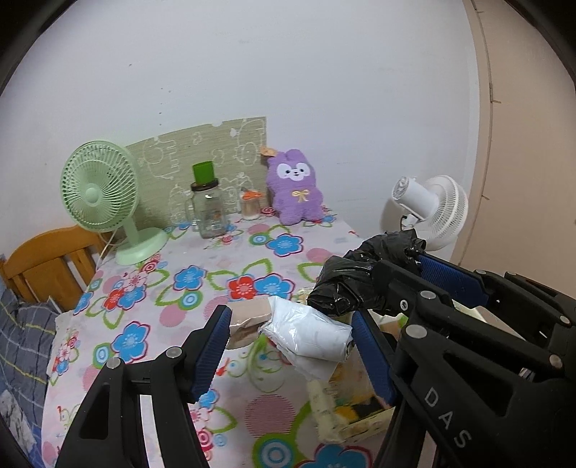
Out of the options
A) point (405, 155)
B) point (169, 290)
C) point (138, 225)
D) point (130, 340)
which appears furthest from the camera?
point (405, 155)

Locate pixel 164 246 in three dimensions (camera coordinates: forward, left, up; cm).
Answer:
(52.4, 33.6, 1.5)

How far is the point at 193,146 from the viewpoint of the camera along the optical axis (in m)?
0.533

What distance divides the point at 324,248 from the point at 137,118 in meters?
0.626

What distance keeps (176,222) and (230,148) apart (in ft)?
0.929

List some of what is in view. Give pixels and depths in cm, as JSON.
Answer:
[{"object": "black plastic bag", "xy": [345, 284], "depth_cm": 11.6}, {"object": "flowered tablecloth", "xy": [202, 284], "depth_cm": 39.5}]

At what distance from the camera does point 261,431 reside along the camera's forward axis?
0.595ft

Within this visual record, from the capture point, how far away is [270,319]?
0.118m

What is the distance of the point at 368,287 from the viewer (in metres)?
0.116

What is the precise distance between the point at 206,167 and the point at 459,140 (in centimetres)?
107.8

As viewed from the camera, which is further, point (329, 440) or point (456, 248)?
point (456, 248)

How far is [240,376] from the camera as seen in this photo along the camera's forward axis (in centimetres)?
24.4

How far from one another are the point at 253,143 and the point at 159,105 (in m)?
0.308

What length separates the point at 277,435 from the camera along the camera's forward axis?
17.8 cm

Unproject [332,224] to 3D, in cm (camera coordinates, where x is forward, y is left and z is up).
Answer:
(56.8, -10.9, 7.1)

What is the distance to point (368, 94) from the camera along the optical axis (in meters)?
0.564

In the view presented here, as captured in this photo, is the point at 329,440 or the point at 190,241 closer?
the point at 329,440

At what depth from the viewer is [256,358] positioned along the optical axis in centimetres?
26.6
